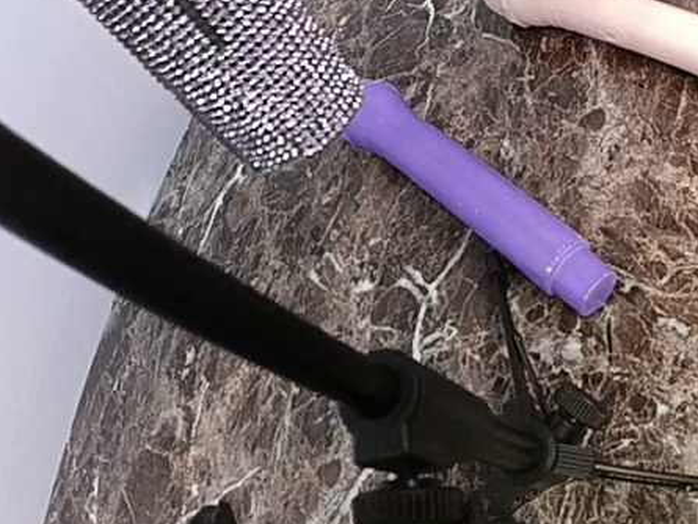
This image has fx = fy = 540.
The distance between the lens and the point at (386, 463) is 9.7 centimeters.
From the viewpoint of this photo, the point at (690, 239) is 21.8 centimeters away.
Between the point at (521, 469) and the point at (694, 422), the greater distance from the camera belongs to the point at (694, 422).
